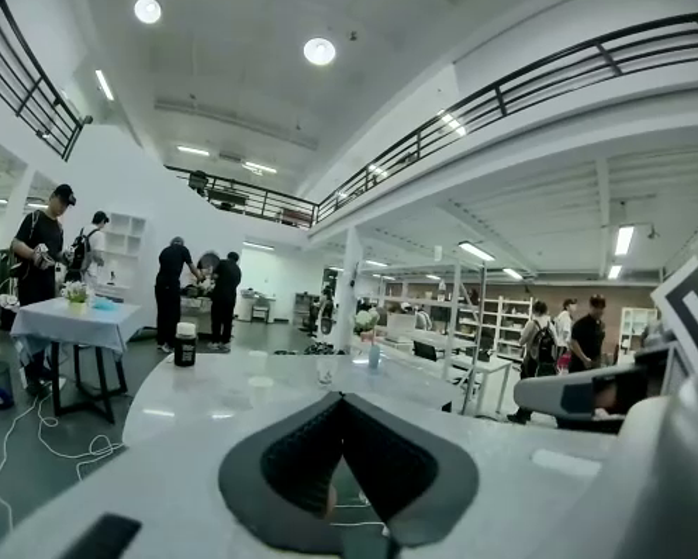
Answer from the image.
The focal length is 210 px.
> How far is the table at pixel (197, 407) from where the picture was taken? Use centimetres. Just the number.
43.0
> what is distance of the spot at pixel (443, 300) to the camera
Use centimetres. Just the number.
217.8
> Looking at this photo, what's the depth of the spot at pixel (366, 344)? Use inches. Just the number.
153.0
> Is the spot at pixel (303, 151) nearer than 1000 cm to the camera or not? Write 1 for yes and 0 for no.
1
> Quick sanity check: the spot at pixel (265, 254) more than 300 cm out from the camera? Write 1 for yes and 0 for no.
1
